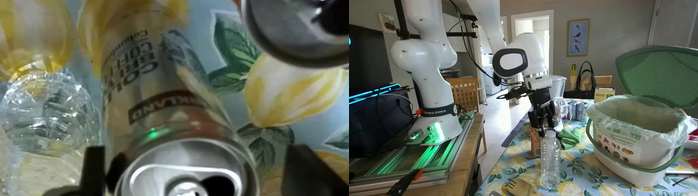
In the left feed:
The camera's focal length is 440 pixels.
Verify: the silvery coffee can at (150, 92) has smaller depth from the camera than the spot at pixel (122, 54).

Yes

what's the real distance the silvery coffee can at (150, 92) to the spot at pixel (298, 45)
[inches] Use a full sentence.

The distance of the silvery coffee can at (150, 92) from the spot at pixel (298, 45) is about 2.4 in.

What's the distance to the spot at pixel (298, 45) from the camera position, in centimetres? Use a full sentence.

The range from the camera to the spot at pixel (298, 45) is 14.6 cm.

